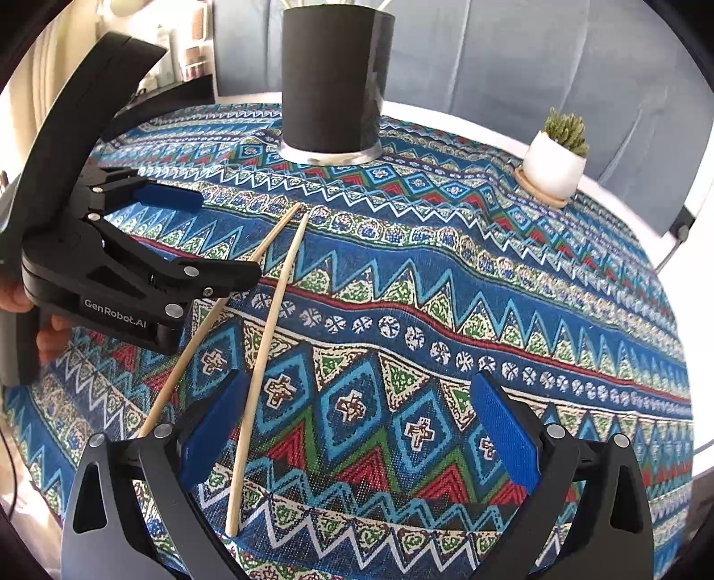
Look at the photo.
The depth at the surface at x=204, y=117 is 36.7 centimetres.
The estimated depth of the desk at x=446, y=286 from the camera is 16.1 centimetres.
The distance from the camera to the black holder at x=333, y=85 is 18.4 centimetres.
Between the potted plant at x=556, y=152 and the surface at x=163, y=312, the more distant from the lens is the potted plant at x=556, y=152.
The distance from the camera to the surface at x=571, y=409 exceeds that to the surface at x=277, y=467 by 2.0 centimetres.
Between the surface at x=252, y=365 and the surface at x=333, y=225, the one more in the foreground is the surface at x=252, y=365.
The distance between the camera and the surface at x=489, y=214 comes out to 21.3 centimetres.
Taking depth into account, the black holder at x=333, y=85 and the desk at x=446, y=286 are 19.2 centimetres apart.
